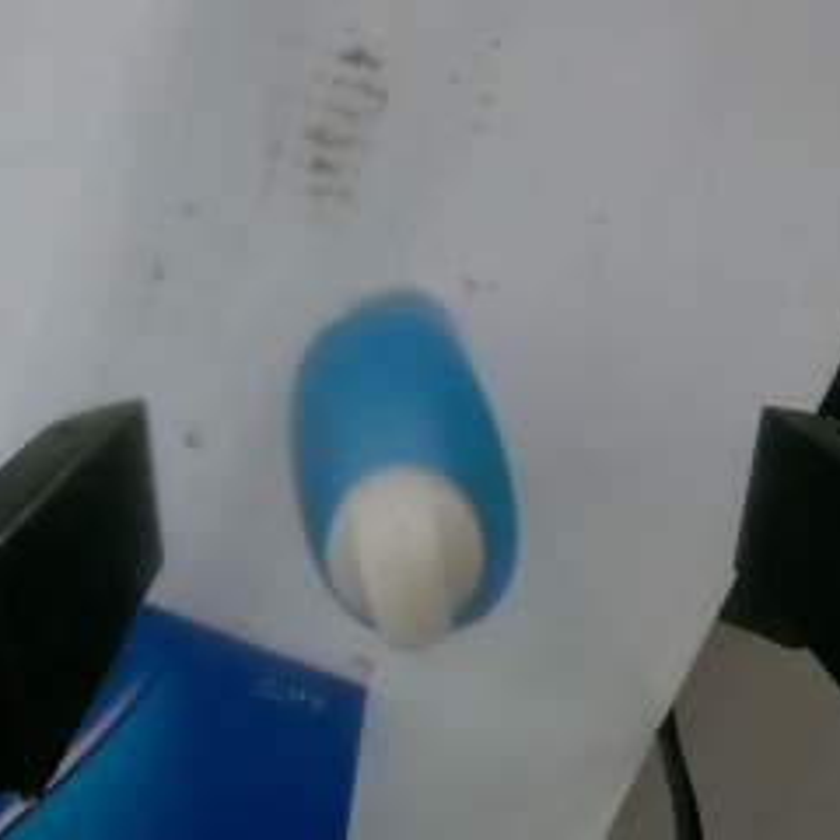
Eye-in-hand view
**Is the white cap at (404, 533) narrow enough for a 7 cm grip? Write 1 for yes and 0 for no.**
1

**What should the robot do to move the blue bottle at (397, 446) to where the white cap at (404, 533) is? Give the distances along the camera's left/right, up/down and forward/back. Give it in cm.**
right: 0.1, down: 1.7, back: 2.1

